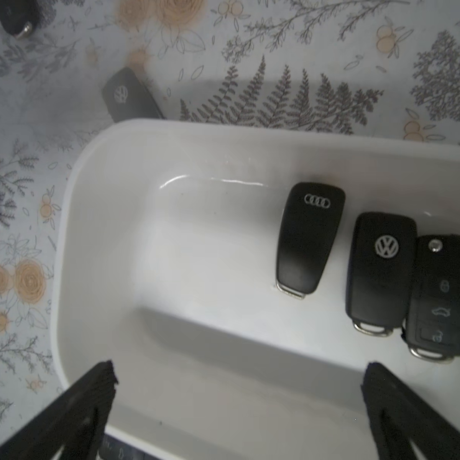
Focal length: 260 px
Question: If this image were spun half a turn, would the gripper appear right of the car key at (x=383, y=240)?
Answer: Yes

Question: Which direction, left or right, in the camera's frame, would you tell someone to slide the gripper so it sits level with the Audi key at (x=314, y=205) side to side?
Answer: Right

